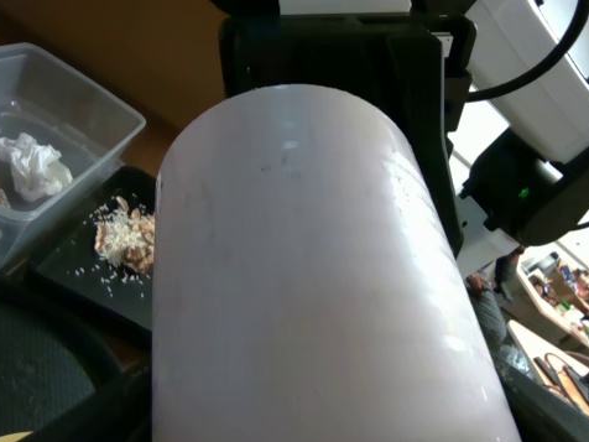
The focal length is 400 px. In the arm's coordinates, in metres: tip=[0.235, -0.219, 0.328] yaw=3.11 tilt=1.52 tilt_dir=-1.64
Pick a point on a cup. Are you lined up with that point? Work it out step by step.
Cup: pixel (321, 273)
Spot straight below the gripper: (317, 366)
Error right in the picture: about -0.022 m
Error up in the picture: about -0.013 m, ignoring height (the point only appears above the landing spot because of the viewpoint)
Picture right, in the arm's axes = (cos(yaw), sin(yaw)) = (cos(3.11), sin(3.11)) = (-1.000, 0.032)
Picture up, in the arm's axes = (-sin(yaw), cos(yaw)) = (-0.032, -1.000)
Move = error right * picture right + error up * picture up = -0.022 * (-1.000, 0.032) + (-0.013) * (-0.032, -1.000) = (0.022, 0.012) m
Goal = tip + move = (0.235, -0.219) + (0.022, 0.012) = (0.257, -0.207) m
Length of the move = sqrt(0.022^2 + 0.012^2) = 0.025 m
Lined up (within 0.02 m)? 0.025 >= 0.02, so no
